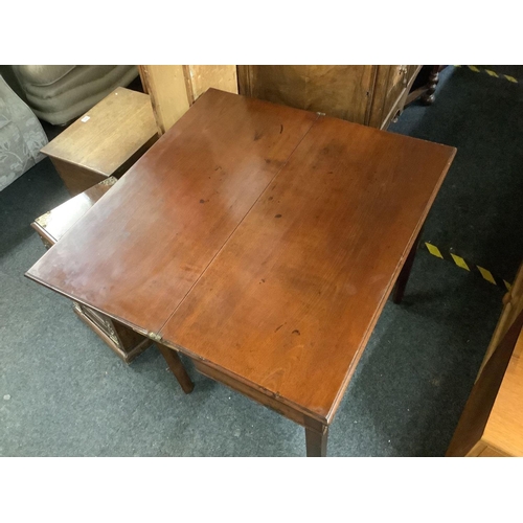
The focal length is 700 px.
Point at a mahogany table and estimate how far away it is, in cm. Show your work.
Position in the image: (255, 246)
Edge pixels: (29, 277), (425, 214)
Size in the image = sqrt((425 - 29)^2 + (277 - 214)^2) = 401 px
True size ≈ 88.8 cm
Depth = focal length * true size / size in the image = 700 * 88.8 / 401 = 155.0 cm
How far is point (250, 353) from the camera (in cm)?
140.5
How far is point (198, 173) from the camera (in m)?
1.706
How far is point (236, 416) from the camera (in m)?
1.923
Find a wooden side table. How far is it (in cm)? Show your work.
Position in the image: (84, 312)
Edge pixels: (65, 203), (126, 362)
Size in the image = sqrt((126 - 65)^2 + (362 - 203)^2) = 170 px
True size ≈ 47.2 cm
Depth = focal length * true size / size in the image = 700 * 47.2 / 170 = 194.4 cm
